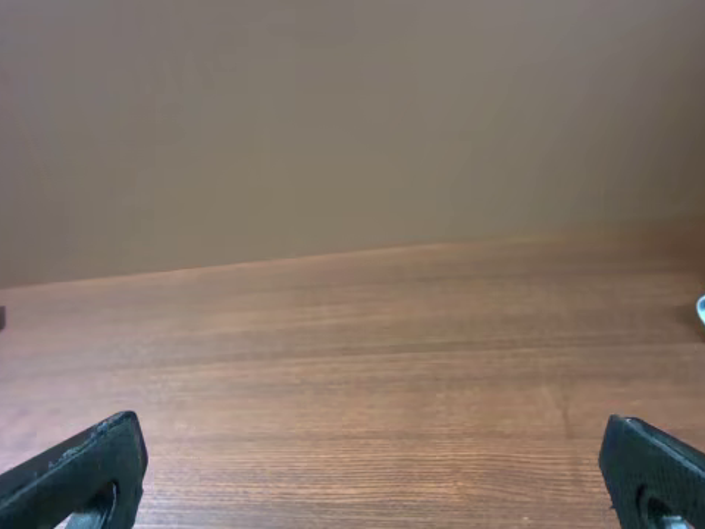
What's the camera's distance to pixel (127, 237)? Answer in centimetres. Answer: 69.4 cm.
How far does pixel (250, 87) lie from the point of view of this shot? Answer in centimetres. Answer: 56.7 cm.
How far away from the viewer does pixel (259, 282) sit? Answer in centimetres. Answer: 61.2 cm.
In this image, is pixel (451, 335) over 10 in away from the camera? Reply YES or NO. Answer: YES.
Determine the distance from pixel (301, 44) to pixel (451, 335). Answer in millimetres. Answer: 359 mm.
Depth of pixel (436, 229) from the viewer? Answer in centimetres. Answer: 61.2 cm.
